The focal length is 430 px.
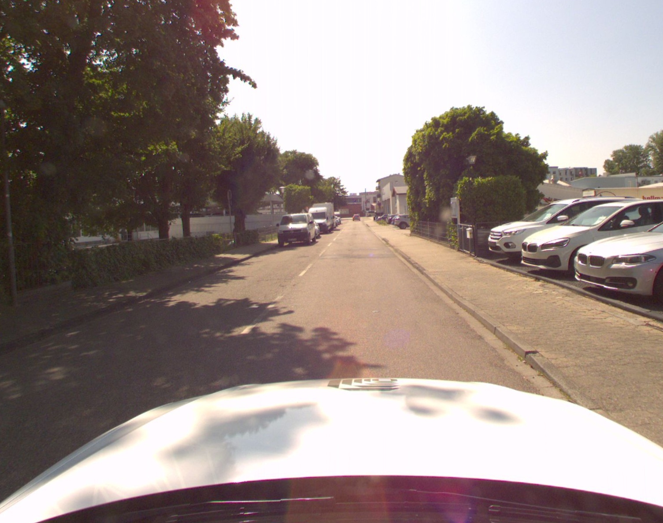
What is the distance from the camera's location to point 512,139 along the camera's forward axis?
17.3 metres

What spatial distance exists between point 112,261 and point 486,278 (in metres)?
10.1

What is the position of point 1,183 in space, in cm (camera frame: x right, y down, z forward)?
(-730, -176, 983)

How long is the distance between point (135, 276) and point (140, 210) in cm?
501

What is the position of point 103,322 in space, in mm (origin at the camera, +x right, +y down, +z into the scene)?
(-3872, 987, 7703)

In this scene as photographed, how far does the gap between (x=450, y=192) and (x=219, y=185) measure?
13.8 m

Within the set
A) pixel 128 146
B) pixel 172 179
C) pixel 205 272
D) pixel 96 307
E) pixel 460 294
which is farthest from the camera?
pixel 172 179

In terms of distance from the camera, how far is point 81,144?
8.54m

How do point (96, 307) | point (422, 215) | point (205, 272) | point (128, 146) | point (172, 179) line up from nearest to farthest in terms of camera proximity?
1. point (96, 307)
2. point (128, 146)
3. point (205, 272)
4. point (172, 179)
5. point (422, 215)

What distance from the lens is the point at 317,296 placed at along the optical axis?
28.3 ft

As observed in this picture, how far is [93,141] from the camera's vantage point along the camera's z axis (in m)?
10.1

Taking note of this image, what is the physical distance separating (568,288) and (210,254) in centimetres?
1593

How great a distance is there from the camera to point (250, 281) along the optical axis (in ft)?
37.9

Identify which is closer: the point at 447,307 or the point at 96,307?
the point at 447,307

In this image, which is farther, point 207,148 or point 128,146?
point 207,148

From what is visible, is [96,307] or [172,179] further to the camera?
[172,179]

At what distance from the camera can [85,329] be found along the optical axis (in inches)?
287

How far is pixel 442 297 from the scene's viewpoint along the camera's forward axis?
8.46 meters

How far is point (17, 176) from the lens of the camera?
375 inches

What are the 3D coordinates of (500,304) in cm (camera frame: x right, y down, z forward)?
(278, 69, 697)

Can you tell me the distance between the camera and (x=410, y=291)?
29.5 ft

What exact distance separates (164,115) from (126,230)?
28.2 ft

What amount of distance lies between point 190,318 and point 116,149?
4.70 meters
